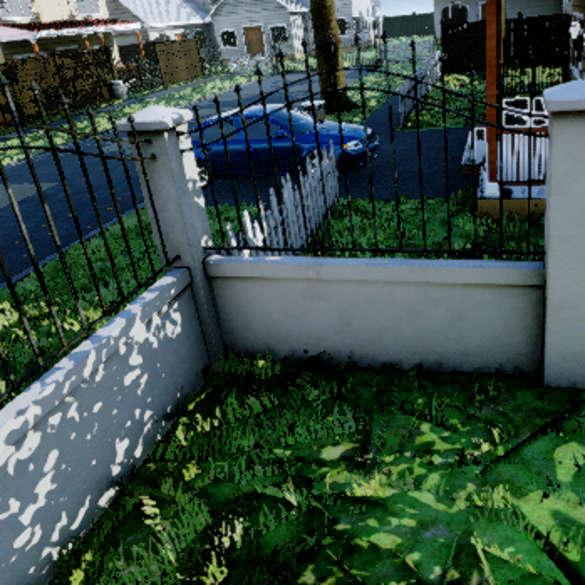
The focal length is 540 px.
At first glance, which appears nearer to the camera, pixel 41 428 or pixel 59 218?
pixel 41 428

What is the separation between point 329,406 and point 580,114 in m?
2.99

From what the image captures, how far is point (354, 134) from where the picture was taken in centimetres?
1023

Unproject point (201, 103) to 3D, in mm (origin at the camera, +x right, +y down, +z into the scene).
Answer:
(-3959, -8622, 24064)

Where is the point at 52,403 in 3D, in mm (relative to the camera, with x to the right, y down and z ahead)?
(-1446, 650, 3706)

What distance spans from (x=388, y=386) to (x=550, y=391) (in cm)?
133

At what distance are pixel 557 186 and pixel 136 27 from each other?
1299 inches

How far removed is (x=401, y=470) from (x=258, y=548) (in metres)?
1.05

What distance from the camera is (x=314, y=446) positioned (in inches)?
169

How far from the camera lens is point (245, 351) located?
17.7 feet

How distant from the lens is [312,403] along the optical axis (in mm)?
4677

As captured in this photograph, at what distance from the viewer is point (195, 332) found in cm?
517

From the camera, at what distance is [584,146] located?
10.7ft

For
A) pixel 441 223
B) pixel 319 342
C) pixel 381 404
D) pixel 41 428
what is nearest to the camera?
pixel 41 428

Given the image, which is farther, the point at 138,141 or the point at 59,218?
the point at 59,218

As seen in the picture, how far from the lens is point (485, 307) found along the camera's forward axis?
4.24 meters

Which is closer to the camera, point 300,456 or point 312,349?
point 300,456

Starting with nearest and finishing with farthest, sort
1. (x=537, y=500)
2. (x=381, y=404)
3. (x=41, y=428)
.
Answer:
(x=537, y=500)
(x=41, y=428)
(x=381, y=404)

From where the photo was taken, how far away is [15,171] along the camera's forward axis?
15.6 m

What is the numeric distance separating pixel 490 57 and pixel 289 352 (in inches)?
178

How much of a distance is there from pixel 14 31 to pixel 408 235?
2536 cm

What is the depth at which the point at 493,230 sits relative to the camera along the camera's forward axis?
7042 millimetres

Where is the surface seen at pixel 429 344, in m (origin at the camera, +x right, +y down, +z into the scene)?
(1.21, 0.43, 4.61)
